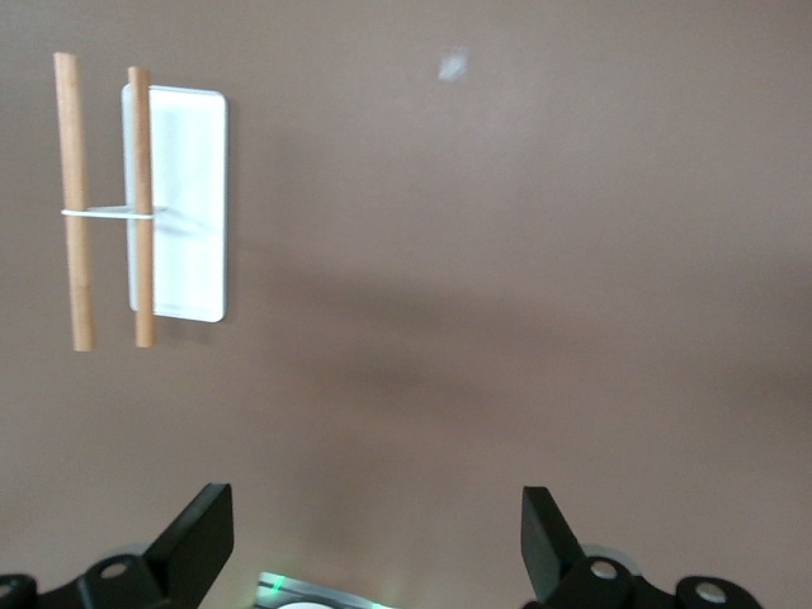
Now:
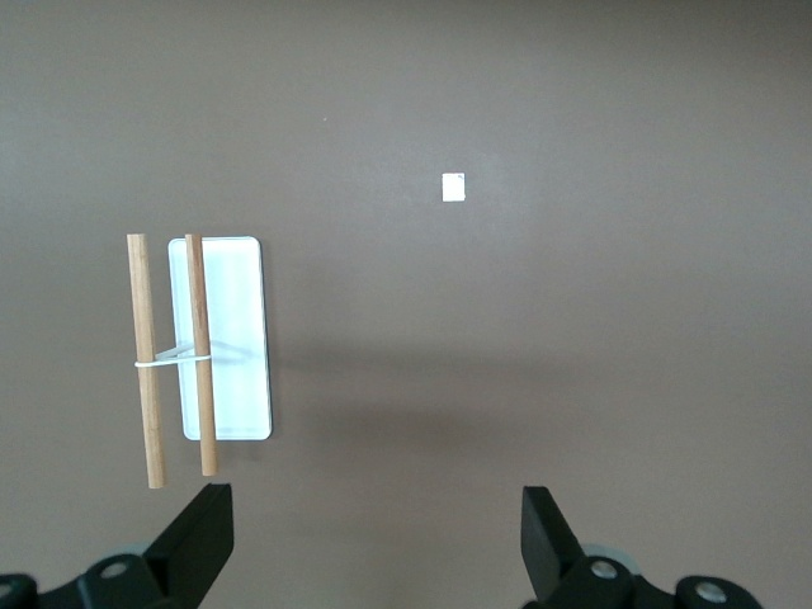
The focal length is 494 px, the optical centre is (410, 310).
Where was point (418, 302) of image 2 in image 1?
[396, 194]
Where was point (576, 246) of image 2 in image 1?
[582, 153]
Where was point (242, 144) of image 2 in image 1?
out of view
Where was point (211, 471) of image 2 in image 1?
[147, 342]
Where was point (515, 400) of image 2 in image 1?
[488, 316]
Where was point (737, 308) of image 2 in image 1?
[747, 248]
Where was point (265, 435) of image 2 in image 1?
[217, 319]
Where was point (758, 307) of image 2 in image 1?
[770, 250]
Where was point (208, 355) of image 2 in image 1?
[150, 215]
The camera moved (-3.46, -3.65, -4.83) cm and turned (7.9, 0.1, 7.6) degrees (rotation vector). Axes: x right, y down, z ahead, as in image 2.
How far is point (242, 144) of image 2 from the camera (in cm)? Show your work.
Same point in image 1: out of view, so can't triangulate
Depth by eye ~ 54.8 cm
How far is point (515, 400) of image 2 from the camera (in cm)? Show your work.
Same point in image 1: (488, 316)
Lens distortion: small
With the camera's turn undone = (488, 316) rotated by (-7.9, -0.1, -7.6) degrees = (493, 374)
Disparity in y = 374 - 400 = -26 px
Pixels from centre = 374 - 310 = 64 px
Depth = (focal length * move down - pixels from centre * move ahead) / disparity = (494 * (-3.65) - 64 * (-4.83)) / (-26) = (-1803.1 - (-309.12)) / (-26) = -1493.98 / (-26) = 57.5 cm
